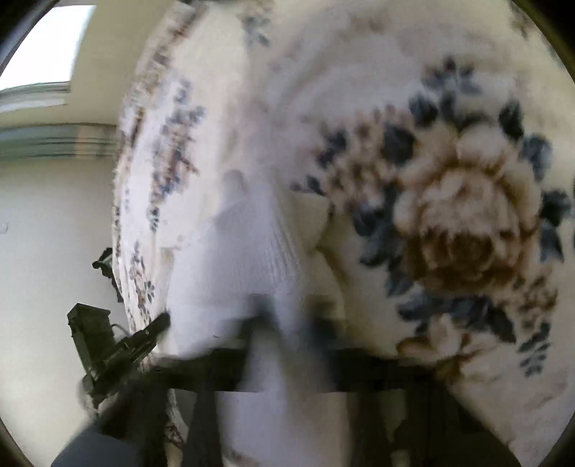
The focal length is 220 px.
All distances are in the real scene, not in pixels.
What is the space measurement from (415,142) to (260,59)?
0.17 meters

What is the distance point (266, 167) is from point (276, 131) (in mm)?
33

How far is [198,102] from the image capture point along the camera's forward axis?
0.24m

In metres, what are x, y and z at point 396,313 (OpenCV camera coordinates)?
(0.073, 0.046, 0.127)

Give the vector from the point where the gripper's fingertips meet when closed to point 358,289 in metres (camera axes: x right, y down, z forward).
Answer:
(0.049, -0.005, 0.014)

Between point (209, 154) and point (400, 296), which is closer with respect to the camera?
point (400, 296)

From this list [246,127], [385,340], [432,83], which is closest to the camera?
[432,83]

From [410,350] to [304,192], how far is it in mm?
137

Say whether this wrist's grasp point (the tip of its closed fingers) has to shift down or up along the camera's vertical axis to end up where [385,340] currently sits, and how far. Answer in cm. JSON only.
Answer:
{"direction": "down", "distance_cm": 3.1}

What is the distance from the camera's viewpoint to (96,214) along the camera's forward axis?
132.6 cm

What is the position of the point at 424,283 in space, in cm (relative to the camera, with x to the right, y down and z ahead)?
(8.6, 2.5, 11.5)

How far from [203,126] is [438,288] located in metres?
0.28

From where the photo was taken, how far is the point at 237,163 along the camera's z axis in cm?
19.8

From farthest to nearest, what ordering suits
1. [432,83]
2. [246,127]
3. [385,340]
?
[246,127]
[385,340]
[432,83]

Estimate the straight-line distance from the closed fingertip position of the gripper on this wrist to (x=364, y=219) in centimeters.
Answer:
7.3

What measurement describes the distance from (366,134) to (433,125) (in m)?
0.05

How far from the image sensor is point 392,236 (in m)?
0.13

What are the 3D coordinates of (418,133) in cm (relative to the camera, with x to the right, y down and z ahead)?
(8.1, -6.7, 10.4)

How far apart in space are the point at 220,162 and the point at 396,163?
169 millimetres

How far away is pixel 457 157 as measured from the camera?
9.2 centimetres

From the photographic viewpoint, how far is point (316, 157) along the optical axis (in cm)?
15.0

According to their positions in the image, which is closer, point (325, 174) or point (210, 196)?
point (325, 174)

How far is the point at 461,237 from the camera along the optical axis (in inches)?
3.88

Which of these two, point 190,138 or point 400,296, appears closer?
point 400,296

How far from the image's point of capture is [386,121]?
115 mm

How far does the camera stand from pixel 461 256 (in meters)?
0.10

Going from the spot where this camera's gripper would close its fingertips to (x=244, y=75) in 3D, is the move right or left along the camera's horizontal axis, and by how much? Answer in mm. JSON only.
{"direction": "left", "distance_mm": 43}
